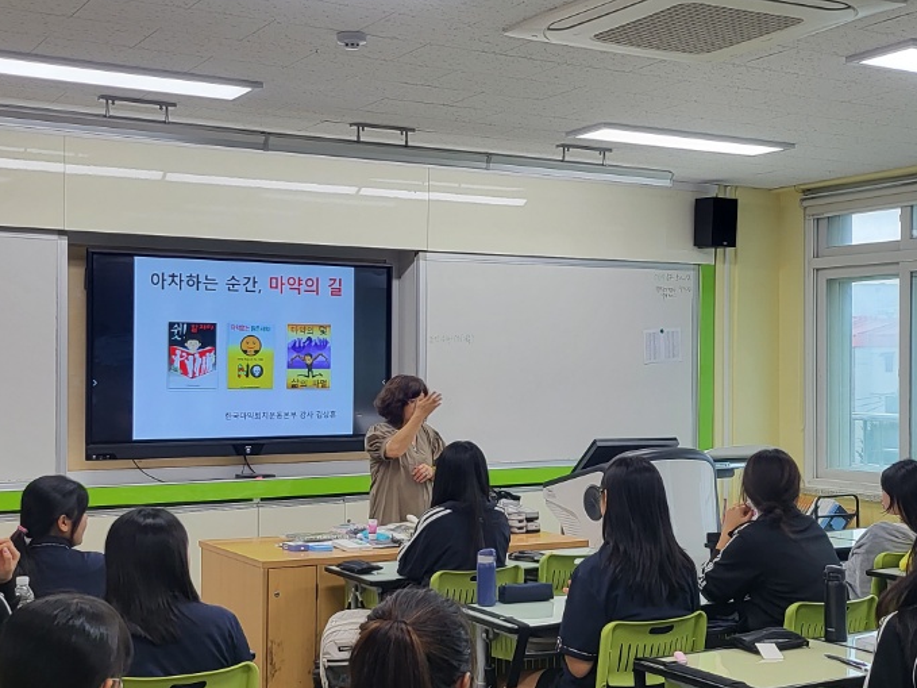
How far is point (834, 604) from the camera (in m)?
3.883
